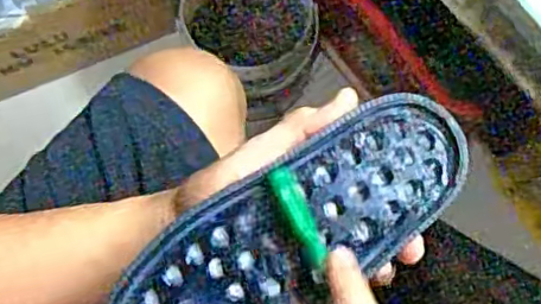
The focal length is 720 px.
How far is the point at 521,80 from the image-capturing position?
49.3 centimetres

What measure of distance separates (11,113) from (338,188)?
0.847m

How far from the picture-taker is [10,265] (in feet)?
1.422

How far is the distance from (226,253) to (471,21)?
0.253 meters

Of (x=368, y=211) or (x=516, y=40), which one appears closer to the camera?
(x=368, y=211)

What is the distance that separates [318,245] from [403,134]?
0.085m

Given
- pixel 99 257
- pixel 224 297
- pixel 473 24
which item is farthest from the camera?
pixel 473 24

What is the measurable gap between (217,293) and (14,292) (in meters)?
0.126

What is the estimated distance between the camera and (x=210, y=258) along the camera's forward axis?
405 mm

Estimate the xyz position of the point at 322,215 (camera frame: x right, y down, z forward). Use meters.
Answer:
(0.030, 0.037, 0.415)

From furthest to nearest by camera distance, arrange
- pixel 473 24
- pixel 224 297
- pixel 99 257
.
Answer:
1. pixel 473 24
2. pixel 99 257
3. pixel 224 297

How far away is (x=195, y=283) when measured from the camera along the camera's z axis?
402mm

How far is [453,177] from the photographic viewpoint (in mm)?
422

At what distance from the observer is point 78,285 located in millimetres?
443

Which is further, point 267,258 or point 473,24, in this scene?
point 473,24

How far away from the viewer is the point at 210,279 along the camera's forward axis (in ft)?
1.324

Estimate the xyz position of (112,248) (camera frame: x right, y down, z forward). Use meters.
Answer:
(-0.097, 0.060, 0.446)

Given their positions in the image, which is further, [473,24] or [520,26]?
[473,24]

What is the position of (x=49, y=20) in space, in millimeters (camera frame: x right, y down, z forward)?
(-300, -177, 988)

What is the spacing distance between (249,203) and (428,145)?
113mm

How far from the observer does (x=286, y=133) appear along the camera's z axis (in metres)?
0.432

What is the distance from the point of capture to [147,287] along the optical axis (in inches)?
15.69

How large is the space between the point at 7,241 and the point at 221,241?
0.133 m
